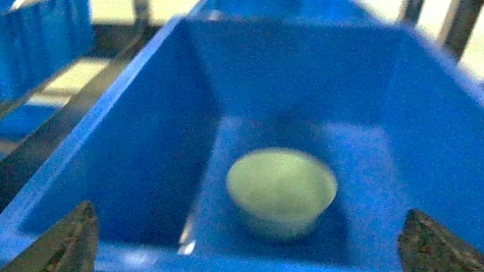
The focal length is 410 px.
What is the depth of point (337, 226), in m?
0.469
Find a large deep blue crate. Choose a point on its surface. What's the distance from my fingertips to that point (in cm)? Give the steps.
Where the fingertips would meet: at (248, 219), depth ≈ 10.1 cm
Large deep blue crate: at (226, 0), depth ≈ 98.8 cm
Ahead = object depth - fingertip depth = 98.8 - 10.1 = 88.7 cm
Right of the fingertips ≈ 2.6 cm
Down from the fingertips ≈ -32.9 cm
Total distance = √(ahead² + right² + down²) = √(88.7² + 2.6² + (-32.9)²) = 94.6 cm
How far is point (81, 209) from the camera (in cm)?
9.1
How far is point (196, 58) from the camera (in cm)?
64.6
